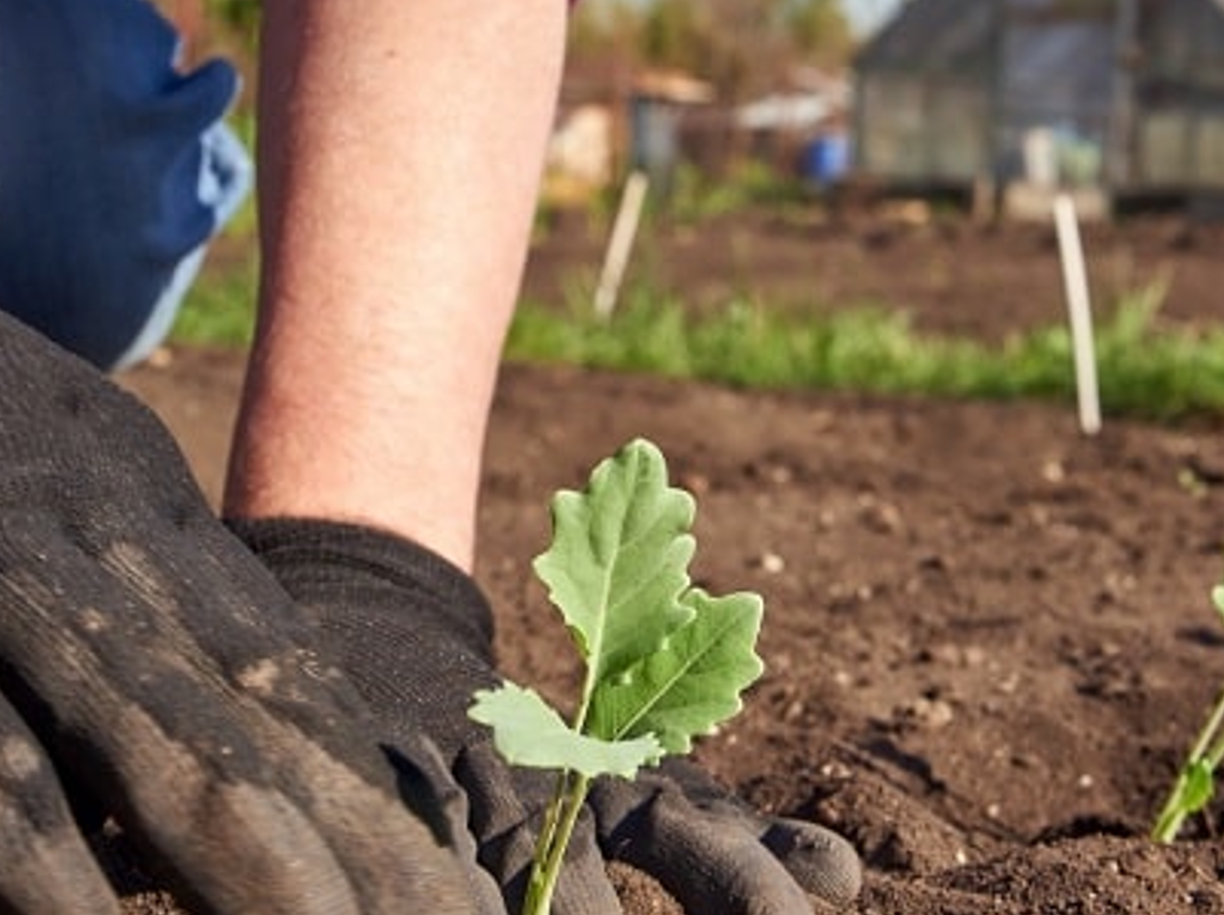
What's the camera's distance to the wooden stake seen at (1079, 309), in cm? about 216.2 cm
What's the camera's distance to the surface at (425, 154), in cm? about 112.4 cm
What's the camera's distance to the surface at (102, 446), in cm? about 94.1 cm
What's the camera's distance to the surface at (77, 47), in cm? about 143.7 cm
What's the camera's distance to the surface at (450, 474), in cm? about 110.3 cm
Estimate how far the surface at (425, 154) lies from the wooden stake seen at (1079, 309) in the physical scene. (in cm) about 111.4 cm
